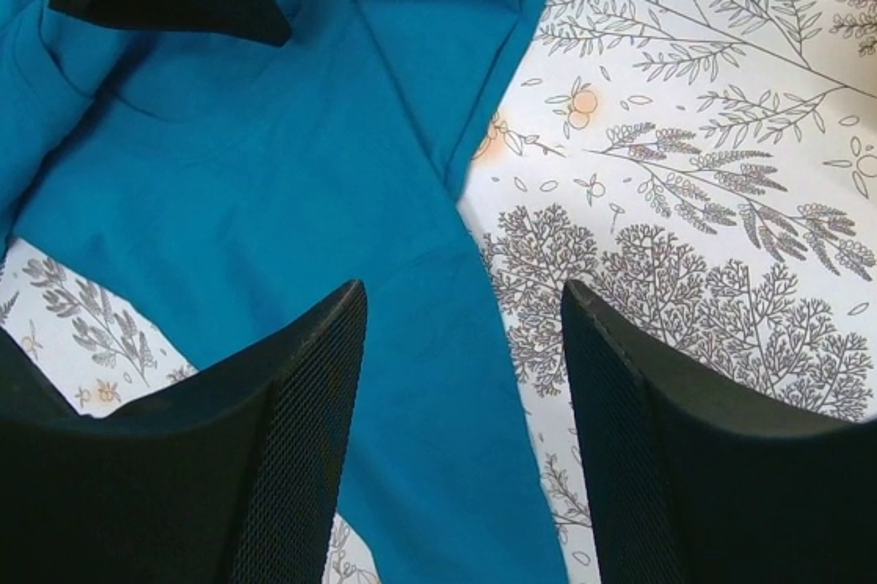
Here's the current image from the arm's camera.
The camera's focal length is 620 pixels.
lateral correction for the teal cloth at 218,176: left 122 mm
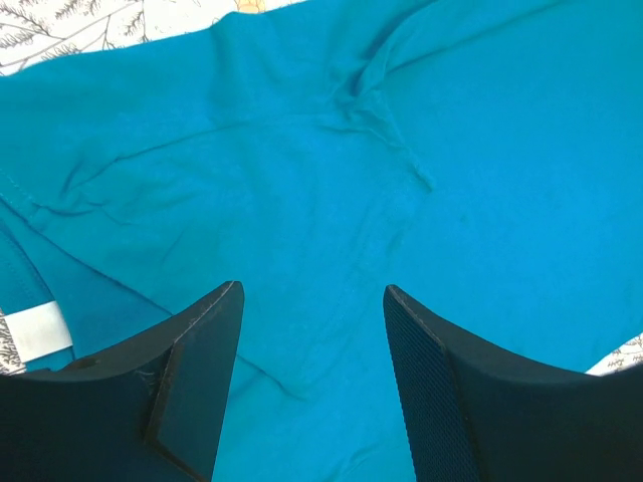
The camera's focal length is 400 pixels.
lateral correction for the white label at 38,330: left 140 mm
